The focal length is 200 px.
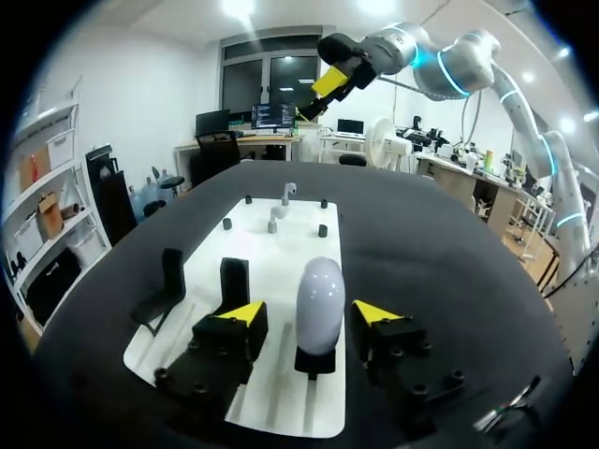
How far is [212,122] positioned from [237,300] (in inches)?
113.48

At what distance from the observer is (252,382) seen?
8.7 cm

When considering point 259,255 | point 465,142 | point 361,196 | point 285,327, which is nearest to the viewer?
point 285,327

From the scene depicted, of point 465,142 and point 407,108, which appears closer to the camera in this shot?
point 465,142

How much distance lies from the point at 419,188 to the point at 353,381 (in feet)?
1.642

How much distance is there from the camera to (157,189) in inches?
67.78

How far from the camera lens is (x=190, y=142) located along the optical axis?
221.1 centimetres

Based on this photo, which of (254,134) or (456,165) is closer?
(456,165)

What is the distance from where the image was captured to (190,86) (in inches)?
76.31

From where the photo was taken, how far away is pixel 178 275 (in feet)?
0.429

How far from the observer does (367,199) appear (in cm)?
35.8

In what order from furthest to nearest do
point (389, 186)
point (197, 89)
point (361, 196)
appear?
point (197, 89)
point (389, 186)
point (361, 196)

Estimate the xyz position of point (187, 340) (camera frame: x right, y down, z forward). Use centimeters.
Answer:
(-8.5, 7.8, 10.3)

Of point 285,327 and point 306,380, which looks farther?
point 285,327

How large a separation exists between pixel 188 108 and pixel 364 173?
2.924m

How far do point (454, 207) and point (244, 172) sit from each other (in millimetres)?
546

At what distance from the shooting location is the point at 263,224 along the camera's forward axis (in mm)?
249

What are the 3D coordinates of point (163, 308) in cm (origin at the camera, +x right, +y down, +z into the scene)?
(-11.2, 6.2, 11.3)

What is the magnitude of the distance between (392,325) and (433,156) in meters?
1.767

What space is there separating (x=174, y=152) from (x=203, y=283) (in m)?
2.827

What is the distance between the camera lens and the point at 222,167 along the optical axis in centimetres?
176.5

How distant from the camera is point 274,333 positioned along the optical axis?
120 mm

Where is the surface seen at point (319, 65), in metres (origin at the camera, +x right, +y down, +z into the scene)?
(0.159, -2.327, 2.077)
